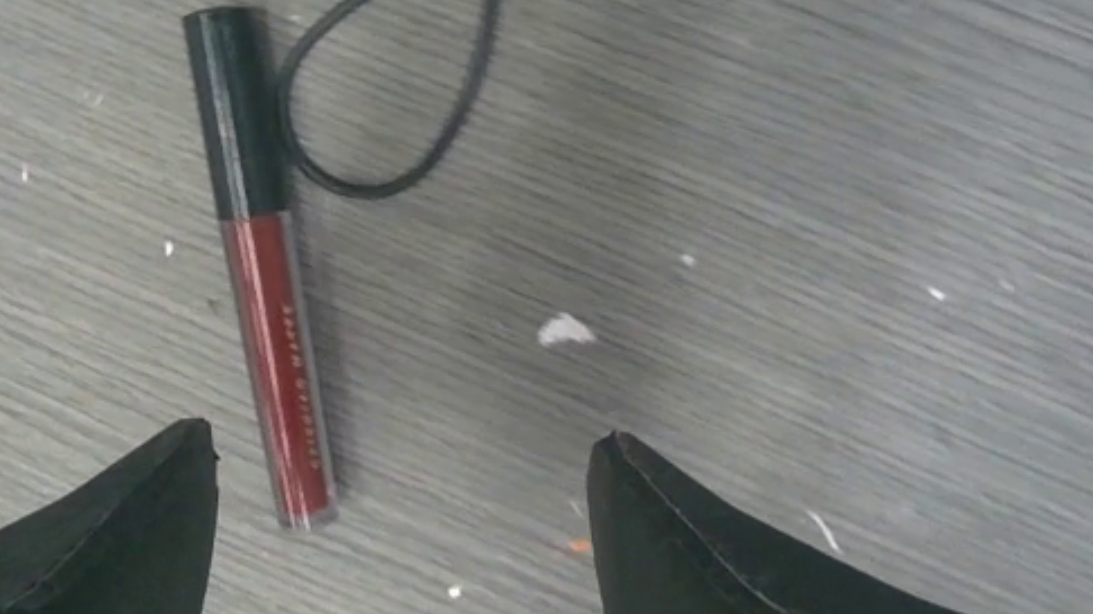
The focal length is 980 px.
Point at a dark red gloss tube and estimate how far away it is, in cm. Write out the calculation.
Location: (228, 39)
Endpoints: (221, 7), (309, 526)
Size in the image = √((309 - 221)² + (526 - 7)²) = 526 px
True size ≈ 10.2 cm
Depth = focal length × true size / size in the image = 980 × 10.2 / 526 = 19.0 cm
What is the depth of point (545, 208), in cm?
18.5
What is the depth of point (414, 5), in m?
0.180
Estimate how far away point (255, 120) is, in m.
0.181
